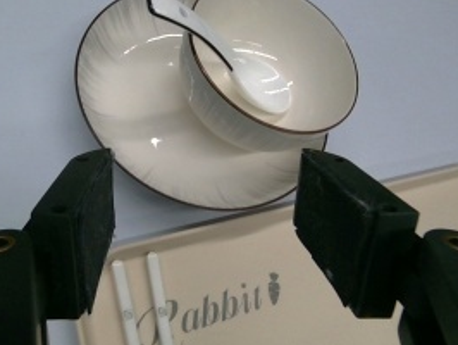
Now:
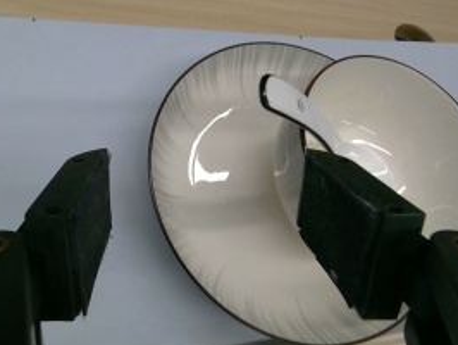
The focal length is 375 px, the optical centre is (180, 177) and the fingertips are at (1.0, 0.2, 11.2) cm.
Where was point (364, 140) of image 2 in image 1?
[251, 50]
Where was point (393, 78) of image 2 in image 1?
out of view
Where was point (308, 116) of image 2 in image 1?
[191, 21]
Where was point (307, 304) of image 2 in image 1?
[226, 188]
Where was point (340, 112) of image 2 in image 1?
[230, 32]
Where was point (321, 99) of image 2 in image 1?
[209, 18]
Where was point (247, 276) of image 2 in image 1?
[173, 173]
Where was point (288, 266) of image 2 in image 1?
[211, 164]
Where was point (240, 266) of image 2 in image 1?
[167, 166]
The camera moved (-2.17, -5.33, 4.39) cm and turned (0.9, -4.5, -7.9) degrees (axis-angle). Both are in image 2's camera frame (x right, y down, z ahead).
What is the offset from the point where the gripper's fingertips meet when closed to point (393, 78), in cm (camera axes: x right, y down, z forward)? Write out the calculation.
Same point in image 1: out of view, so can't triangulate
Depth ≈ 20.2 cm
Right of the camera = (x - centre x) · depth / focal length = (393 - 180) · 20.2 / 375 = 11.5 cm
Down from the camera = (y - centre y) · depth / focal length = (78 - 177) · 20.2 / 375 = -5.3 cm
From the fingertips = (right, down, depth) - fingertips = (11.5, -5.3, 20.2) - (1.0, 0.2, 11.2) = (10.5, -5.5, 9.0) cm
Between the fingers? no
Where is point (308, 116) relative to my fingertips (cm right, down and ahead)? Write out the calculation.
Same point in image 1: (191, 21)
Lens distortion: small
Without the rotation = (191, 21) rotated by (-0.9, 4.5, 7.9) degrees = (241, 32)
Shift in y = 32 - 116 = -84 px
Pixels from centre = 32 - 177 = -145 px
Depth = (focal length · move down - pixels from centre · move ahead) / shift = (375 · (-5.33) - (-145) · 4.39) / (-84) = (-1998.75 - (-636.55)) / (-84) = -1362.2 / (-84) = 16.2 cm
Right of the camera = (x - centre x) · depth / focal length = (308 - 180) · 16.2 / 375 = 5.5 cm
Down from the camera = (y - centre y) · depth / focal length = (116 - 177) · 16.2 / 375 = -2.6 cm
From the fingertips = (right, down, depth) - fingertips = (5.5, -2.6, 16.2) - (1.0, 0.2, 11.2) = (4.5, -2.8, 5.0) cm
Between the fingers? no
